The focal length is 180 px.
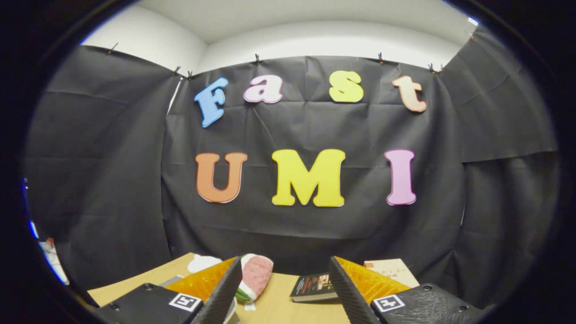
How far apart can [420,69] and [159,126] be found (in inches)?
72.30

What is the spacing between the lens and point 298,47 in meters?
1.016

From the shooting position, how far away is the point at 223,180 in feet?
3.056

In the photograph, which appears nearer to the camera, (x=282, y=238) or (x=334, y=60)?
(x=282, y=238)

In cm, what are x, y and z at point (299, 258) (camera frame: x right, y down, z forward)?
(5.4, 54.0, 77.4)

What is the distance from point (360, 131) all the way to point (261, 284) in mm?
880

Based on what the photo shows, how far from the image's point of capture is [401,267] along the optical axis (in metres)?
0.452

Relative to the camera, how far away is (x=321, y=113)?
887 millimetres

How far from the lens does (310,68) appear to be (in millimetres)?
939

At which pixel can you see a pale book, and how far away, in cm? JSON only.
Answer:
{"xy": [392, 270], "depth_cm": 43.9}

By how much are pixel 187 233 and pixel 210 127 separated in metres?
0.767

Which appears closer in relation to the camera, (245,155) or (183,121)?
(245,155)

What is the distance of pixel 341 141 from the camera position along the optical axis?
0.850 meters

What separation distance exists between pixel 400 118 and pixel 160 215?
5.201ft

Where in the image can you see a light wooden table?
(271, 320)

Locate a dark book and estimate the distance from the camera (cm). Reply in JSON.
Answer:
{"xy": [312, 287], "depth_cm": 48.1}

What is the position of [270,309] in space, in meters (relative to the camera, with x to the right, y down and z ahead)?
(-0.067, 0.559, 0.399)

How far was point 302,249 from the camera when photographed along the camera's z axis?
78.1cm

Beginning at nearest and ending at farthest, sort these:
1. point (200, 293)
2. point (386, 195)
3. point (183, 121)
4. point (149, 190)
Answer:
1. point (200, 293)
2. point (386, 195)
3. point (149, 190)
4. point (183, 121)

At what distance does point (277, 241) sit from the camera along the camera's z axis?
812mm
